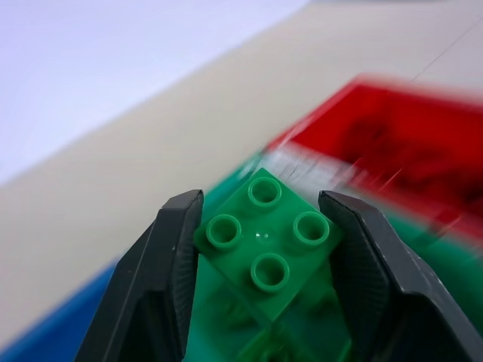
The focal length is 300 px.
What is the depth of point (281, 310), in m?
0.074
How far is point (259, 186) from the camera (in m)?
0.089
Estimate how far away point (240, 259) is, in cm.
8.0
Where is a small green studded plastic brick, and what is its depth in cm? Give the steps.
Position in the image: (267, 240)
Edges: (225, 201), (306, 281)
Size in the image = √((306 − 225)² + (281 − 201)²) = 114 px
Real size ≈ 3.2 cm
Depth = focal length × real size ÷ size in the image = 300 × 3.2 ÷ 114 = 8.4 cm
